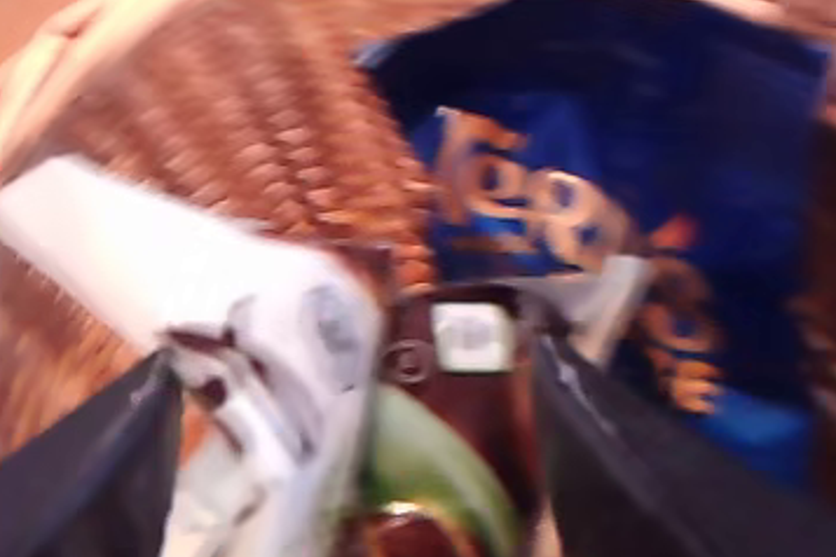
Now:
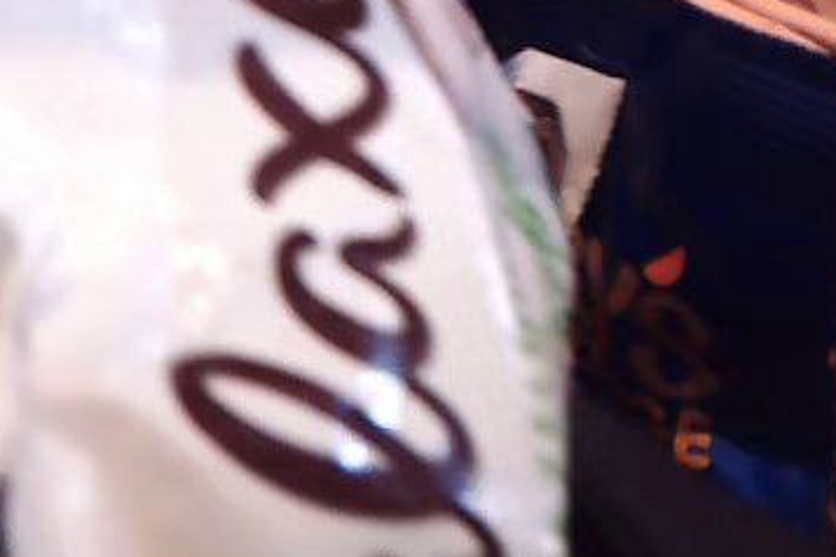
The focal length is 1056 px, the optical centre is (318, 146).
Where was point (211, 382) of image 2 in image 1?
moved
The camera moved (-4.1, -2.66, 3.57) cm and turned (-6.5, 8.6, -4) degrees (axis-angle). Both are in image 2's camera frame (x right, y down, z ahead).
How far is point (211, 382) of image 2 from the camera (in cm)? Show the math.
In image 1: it moved, so can't triangulate
Depth ~ 6.7 cm
